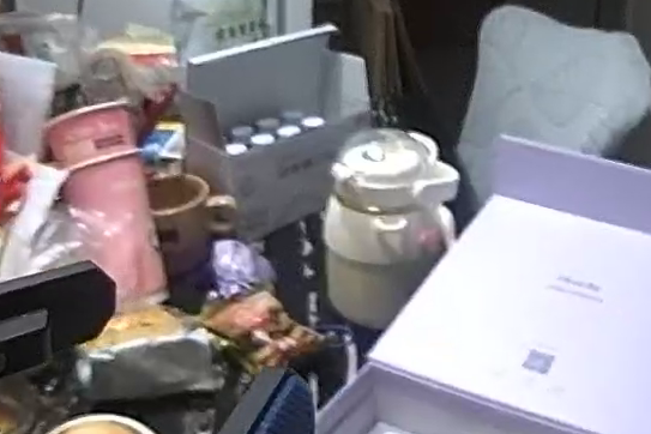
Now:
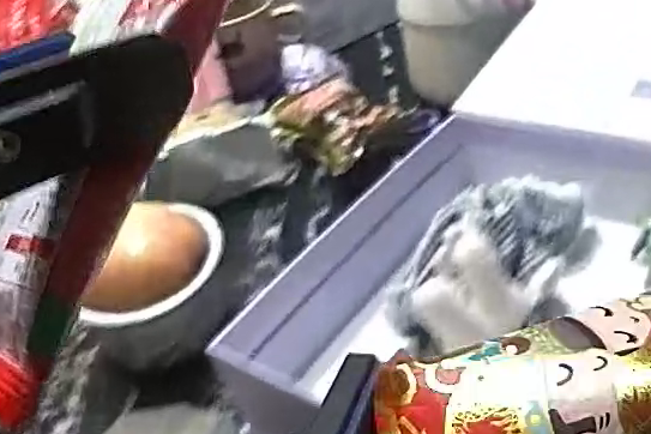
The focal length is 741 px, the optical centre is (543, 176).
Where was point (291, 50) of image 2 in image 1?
[223, 246]
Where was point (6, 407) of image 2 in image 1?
moved
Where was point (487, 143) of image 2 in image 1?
[395, 390]
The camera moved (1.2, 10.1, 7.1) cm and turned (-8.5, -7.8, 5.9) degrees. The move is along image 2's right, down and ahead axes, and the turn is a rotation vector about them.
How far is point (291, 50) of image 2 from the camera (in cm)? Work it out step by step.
Same point in image 1: (223, 246)
Lens distortion: too large to triangulate
Estimated depth ≈ 59.5 cm
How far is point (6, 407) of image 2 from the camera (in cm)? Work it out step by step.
Same point in image 1: it moved, so can't triangulate
Estimated depth ≈ 9.3 cm
